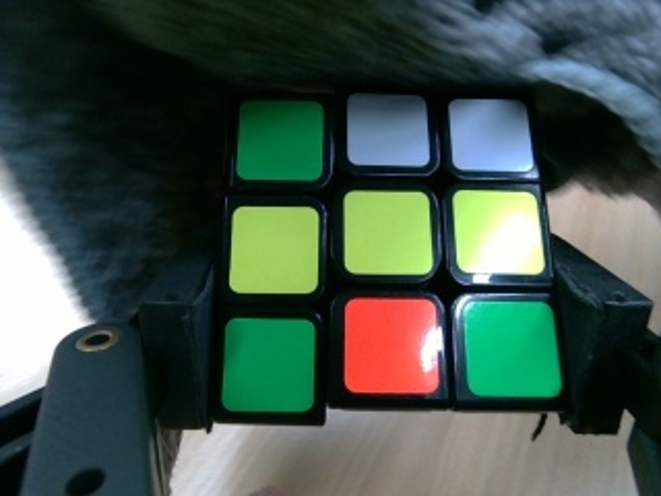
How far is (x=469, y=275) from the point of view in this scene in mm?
84

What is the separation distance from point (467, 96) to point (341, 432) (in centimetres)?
14.7

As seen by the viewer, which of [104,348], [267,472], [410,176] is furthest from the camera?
[267,472]

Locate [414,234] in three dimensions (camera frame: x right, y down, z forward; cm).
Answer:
(1.6, -0.3, 8.6)

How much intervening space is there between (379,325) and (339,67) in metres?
0.050

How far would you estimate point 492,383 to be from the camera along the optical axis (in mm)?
79

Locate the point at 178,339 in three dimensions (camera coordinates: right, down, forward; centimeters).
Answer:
(-2.4, 1.5, 7.1)

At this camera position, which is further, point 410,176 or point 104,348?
point 410,176

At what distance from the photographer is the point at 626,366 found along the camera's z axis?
0.239ft

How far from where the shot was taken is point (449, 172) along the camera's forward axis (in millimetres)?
89

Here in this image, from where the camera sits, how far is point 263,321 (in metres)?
0.083

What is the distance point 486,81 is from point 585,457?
16.5cm

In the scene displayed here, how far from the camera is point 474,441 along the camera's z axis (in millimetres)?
186

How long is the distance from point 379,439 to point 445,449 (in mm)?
27

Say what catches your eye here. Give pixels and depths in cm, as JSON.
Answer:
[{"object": "cube", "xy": [387, 257], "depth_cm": 8.5}]

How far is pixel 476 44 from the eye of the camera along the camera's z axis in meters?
0.099

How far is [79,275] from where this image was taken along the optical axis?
0.326ft

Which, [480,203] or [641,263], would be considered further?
[641,263]
